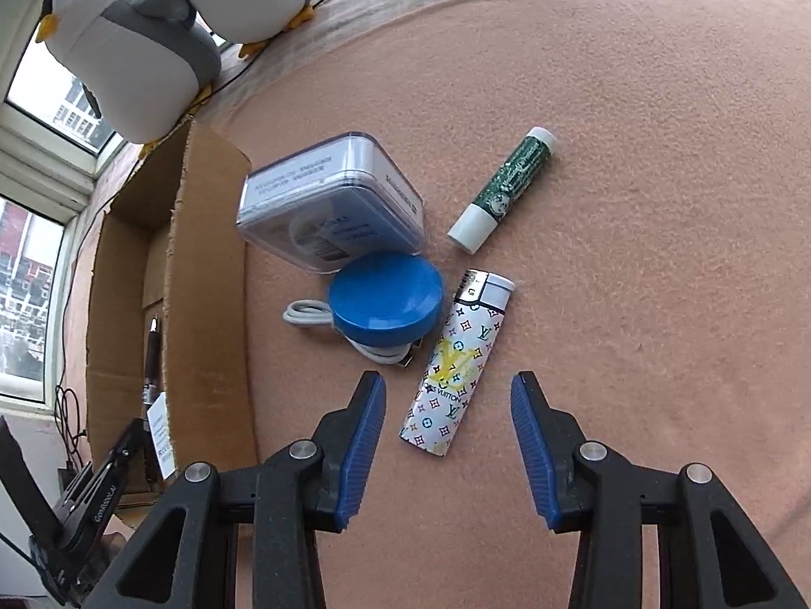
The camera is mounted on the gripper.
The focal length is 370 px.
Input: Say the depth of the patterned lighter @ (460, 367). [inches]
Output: From the lens, the patterned lighter @ (460, 367) is about 5.9 inches away.
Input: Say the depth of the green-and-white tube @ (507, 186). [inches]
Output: From the lens, the green-and-white tube @ (507, 186) is about 6.3 inches away.
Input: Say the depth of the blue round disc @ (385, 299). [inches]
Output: From the lens, the blue round disc @ (385, 299) is about 5.9 inches away.
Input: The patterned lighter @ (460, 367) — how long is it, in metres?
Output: Measured end to end, the patterned lighter @ (460, 367) is approximately 0.082 metres.
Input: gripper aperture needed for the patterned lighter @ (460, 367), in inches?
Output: The width of the patterned lighter @ (460, 367) is 0.9 inches.
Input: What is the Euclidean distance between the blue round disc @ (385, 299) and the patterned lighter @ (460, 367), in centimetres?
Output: The segment joining the blue round disc @ (385, 299) and the patterned lighter @ (460, 367) has a length of 4.2 centimetres.
